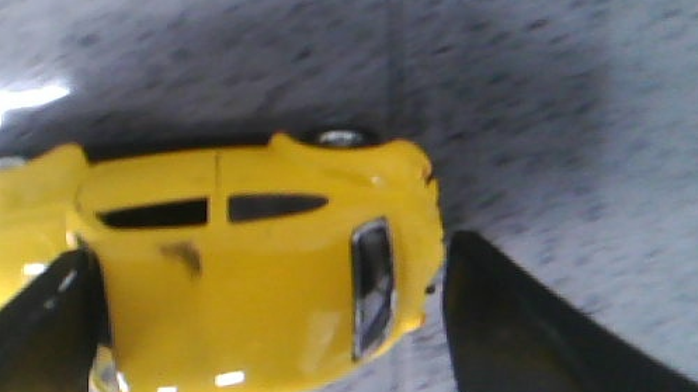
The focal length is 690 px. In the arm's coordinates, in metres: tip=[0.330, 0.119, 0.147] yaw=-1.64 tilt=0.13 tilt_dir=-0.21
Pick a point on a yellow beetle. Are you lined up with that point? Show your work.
Yellow beetle: pixel (270, 267)
Going straight down, the gripper lands at: (281, 294)
Offset right in the picture ≈ -0.003 m
Offset up in the picture ≈ 0.008 m
Picture right, in the arm's axes = (cos(yaw), sin(yaw)) = (cos(-1.64), sin(-1.64)) = (-0.069, -0.998)
Picture up, in the arm's axes = (-sin(yaw), cos(yaw)) = (0.998, -0.069)
Move = offset right × picture right + offset up × picture up = -0.003 × (-0.069, -0.998) + 0.008 × (0.998, -0.069) = (0.008, 0.002) m
Goal = tip + move = (0.330, 0.119) + (0.008, 0.002) = (0.338, 0.121) m
Length of the move = √(0.008² + 0.002²) = 0.008 m
Lined up (within 0.02 m)? 0.008 < 0.02, so yes
